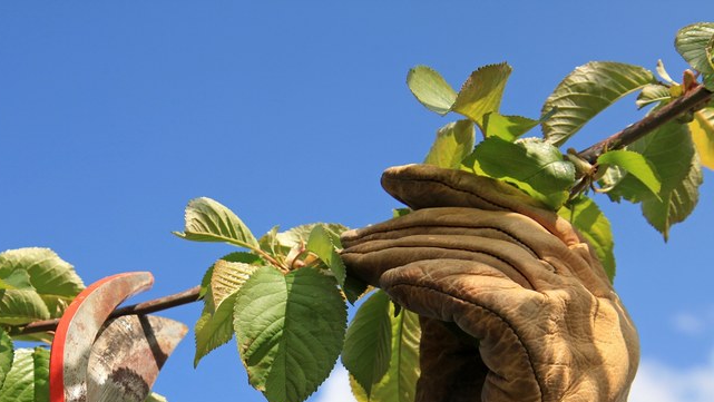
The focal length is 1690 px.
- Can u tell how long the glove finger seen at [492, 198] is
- around 90 mm
